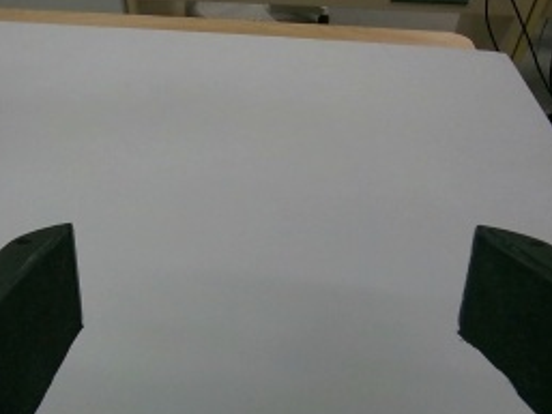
Looking at this photo, is point <499, 7> or point <237, 106> farther from where the picture was taken? Answer: point <499, 7>
Point <26, 71> to point <499, 7>, how far? [millimetres] Roughly is fine. Answer: 1345 millimeters
Not the pixel distance, the real one: how far is point <402, 164> from point <61, 26>? [millimetres] Roughly is fine. Answer: 354 millimeters
Could you work out the distance between point <411, 13> and point <237, 106>? [millimetres] Roughly is fine. Answer: 1273 millimeters
More than 570 millimeters between the camera and point <26, 71>? Answer: no
What's the distance to point <411, 13> from the camera position? [millimetres] Roughly is fine. Answer: 1422 millimeters
